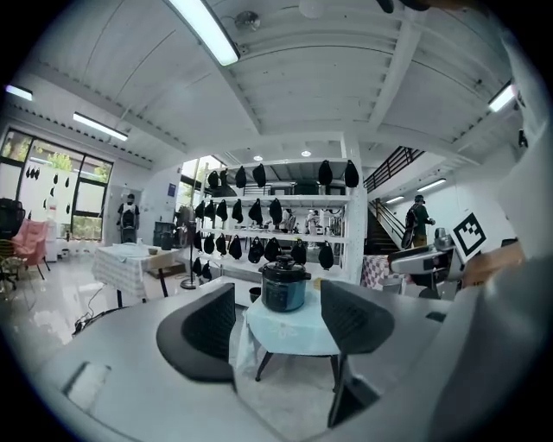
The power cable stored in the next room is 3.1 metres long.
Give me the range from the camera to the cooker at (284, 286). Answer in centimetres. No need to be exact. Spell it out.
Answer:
sixty centimetres
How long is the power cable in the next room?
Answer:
The power cable in the next room is 3.1 metres long.
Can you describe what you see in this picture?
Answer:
A fisheye view of a bright white room shows a cooker on a cloth-covered table between two dark gripper fingers, with shelves of hanging dark items, a staircase and a couple of people behind.
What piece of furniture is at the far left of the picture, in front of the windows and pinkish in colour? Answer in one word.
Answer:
Chair
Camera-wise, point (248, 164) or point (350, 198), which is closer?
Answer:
point (350, 198)
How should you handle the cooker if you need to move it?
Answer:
Grip it firmly on both sides and keep it upright while lifting it slowly.
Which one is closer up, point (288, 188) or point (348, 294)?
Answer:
point (348, 294)
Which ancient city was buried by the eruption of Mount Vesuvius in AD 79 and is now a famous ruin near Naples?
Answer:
The city was Pompeii.
